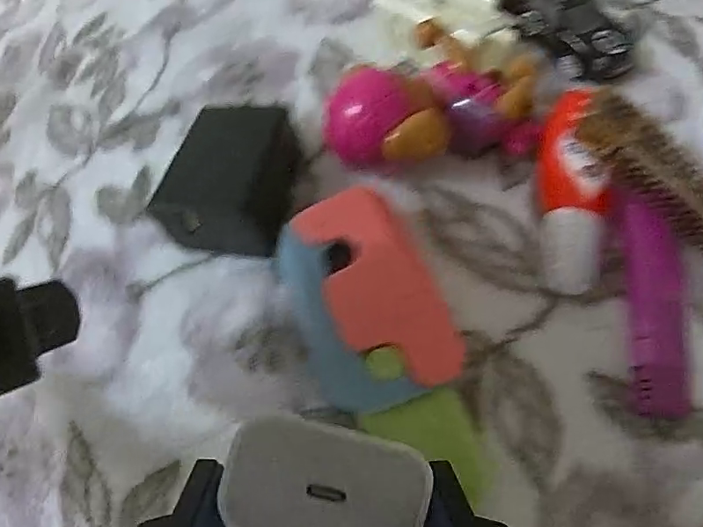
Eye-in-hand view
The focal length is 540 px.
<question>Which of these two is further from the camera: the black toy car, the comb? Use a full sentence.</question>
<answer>Between the comb and the black toy car, the one that lies farther from the camera is the black toy car.</answer>
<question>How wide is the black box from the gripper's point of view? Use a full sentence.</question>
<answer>Edge to edge, the black box spans 4.7 cm.</answer>
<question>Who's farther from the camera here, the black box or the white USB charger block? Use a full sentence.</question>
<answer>When the black box and the white USB charger block are compared by camera distance, the farther is the black box.</answer>
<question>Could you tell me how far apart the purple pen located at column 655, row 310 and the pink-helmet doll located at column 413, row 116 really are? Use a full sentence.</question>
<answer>The estimated distance from the pink-helmet doll to the purple pen is 9.9 cm.</answer>
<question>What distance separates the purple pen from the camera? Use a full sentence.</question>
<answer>Seen from the camera, the purple pen lies at a depth of 14.4 cm.</answer>
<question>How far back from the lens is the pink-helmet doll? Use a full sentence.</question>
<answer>From the lens, the pink-helmet doll is about 16.4 cm away.</answer>
